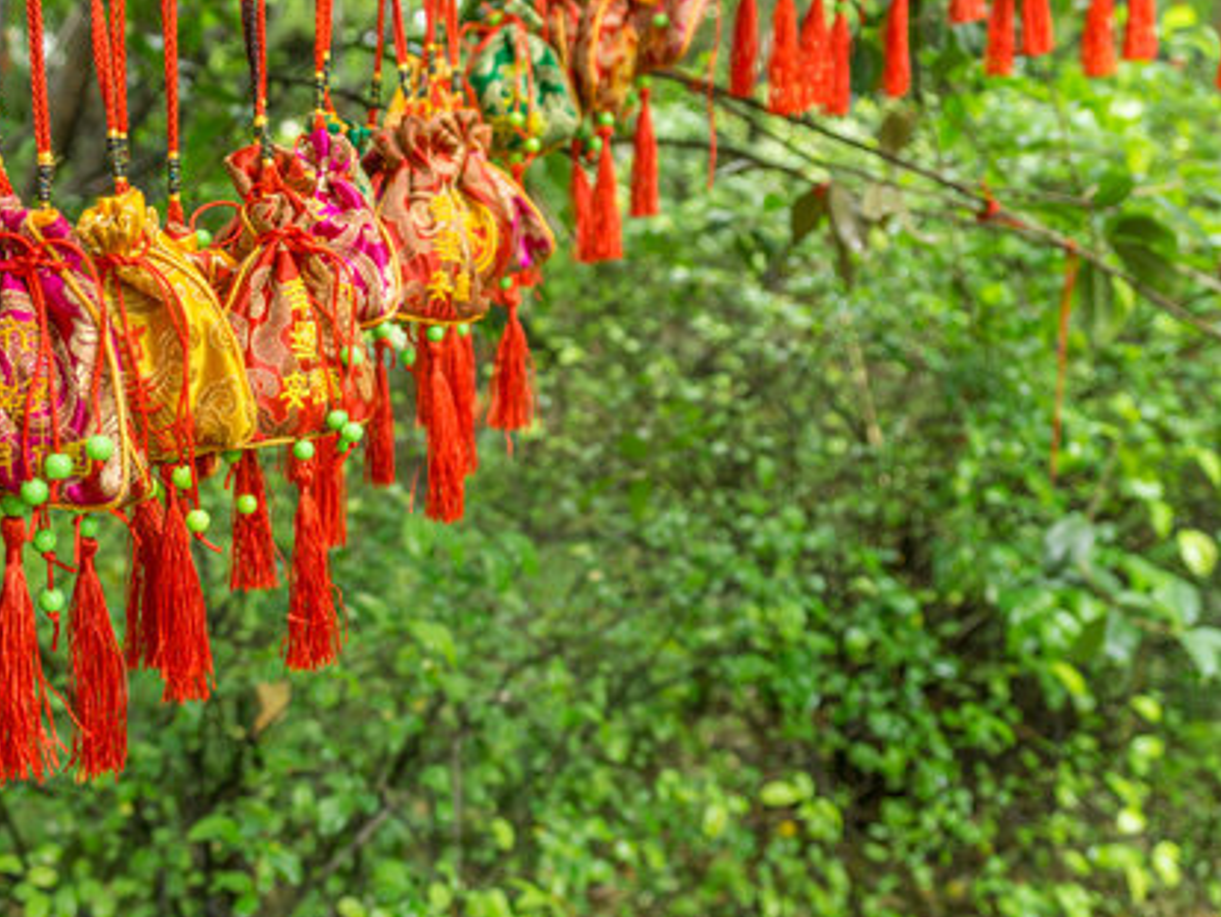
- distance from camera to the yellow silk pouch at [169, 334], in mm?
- ~425 millimetres.
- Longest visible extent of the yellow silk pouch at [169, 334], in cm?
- ~9.3 centimetres.
